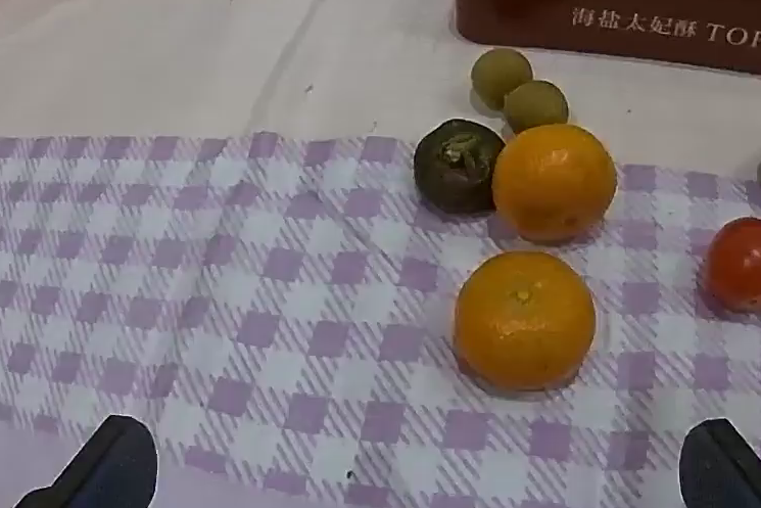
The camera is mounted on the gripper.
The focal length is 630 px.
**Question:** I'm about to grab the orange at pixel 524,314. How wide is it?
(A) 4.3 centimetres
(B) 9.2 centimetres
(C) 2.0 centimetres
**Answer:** A

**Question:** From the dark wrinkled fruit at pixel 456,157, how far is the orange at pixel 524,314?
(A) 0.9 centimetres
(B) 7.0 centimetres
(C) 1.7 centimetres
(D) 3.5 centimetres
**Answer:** B

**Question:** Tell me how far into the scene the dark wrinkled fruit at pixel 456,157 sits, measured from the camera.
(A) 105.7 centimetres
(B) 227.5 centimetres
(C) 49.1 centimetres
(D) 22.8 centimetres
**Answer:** D

